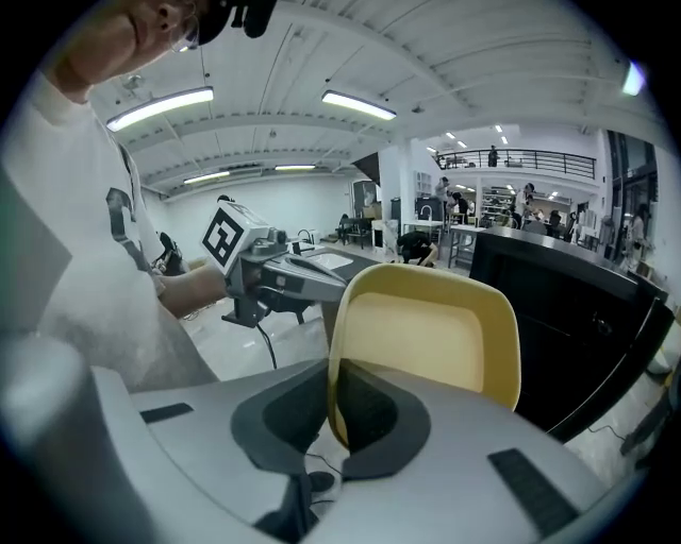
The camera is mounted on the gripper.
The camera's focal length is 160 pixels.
The spot at pixel [276, 168] further away than the container at [426, 329]?
Options: No | Yes
=> Yes
Quick one: depth of the spot at pixel [420, 225]?
Options: 6.8 ft | 4.8 ft | 9.8 ft
=> 9.8 ft
the depth at the spot at pixel [264, 320]?
Options: 1.2 ft | 5.8 ft | 2.7 ft
=> 5.8 ft
